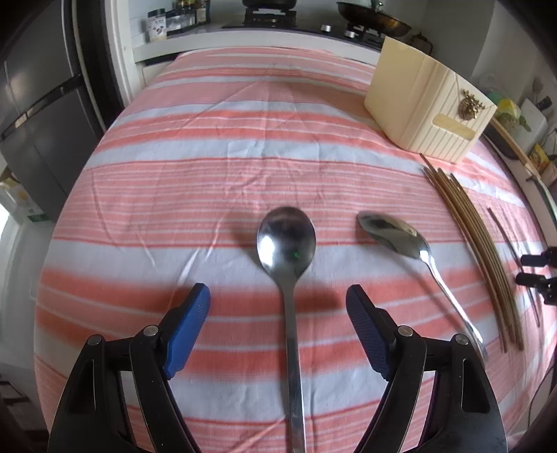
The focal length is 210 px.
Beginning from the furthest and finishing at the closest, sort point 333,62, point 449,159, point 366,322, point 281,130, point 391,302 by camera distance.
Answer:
point 333,62 > point 449,159 > point 281,130 > point 391,302 > point 366,322

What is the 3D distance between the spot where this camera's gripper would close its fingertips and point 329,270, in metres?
0.035

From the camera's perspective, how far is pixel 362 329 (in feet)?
0.288

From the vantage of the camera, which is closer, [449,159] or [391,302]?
[391,302]

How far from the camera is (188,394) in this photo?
8.5 cm

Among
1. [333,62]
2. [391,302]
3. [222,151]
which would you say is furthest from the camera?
[333,62]

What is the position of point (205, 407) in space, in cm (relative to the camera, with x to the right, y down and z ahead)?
(-3.8, 9.5, 8.2)

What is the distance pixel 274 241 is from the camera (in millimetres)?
122

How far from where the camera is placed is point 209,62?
0.323 m

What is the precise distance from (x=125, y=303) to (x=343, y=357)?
0.136 metres

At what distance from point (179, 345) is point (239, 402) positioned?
5.2 cm

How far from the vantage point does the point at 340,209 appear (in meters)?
0.157

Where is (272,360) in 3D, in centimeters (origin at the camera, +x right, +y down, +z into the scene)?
(-0.2, 7.0, 10.1)

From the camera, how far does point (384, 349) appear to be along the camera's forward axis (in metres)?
0.065

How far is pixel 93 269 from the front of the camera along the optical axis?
11.1 cm

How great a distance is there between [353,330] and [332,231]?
6.8 centimetres

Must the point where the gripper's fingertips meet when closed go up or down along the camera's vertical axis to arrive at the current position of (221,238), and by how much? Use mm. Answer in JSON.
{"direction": "up", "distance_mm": 30}

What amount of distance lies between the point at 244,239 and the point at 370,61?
664 millimetres

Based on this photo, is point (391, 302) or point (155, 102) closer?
point (391, 302)

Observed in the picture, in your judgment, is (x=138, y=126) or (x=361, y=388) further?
(x=138, y=126)

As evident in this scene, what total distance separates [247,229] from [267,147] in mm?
87

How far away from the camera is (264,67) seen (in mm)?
310

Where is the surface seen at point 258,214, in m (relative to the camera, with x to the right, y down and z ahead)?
(-0.012, -0.011, 0.147)

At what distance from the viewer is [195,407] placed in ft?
0.267

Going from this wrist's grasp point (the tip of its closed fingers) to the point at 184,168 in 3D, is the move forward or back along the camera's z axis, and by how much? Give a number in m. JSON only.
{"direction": "forward", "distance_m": 0.032}

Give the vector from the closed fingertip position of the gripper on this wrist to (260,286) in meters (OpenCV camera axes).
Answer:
(-0.009, -0.002, -0.008)

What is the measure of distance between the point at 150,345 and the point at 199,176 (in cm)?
13.2
